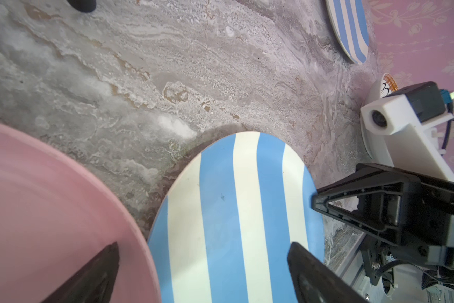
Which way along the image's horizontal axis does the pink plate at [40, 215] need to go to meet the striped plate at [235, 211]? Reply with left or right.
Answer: right
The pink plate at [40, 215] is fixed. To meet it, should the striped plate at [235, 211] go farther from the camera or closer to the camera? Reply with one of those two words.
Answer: closer
